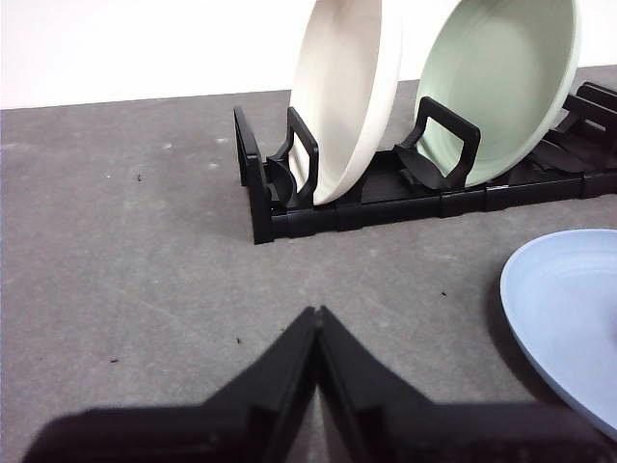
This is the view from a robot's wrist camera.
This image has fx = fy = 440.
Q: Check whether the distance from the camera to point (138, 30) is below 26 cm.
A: nope
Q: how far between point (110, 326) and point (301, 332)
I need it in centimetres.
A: 21.7 cm
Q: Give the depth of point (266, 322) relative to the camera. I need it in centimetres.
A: 28.5 cm
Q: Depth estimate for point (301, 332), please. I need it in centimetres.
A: 11.0 cm
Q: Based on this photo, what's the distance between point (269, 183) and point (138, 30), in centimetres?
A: 37.6 cm
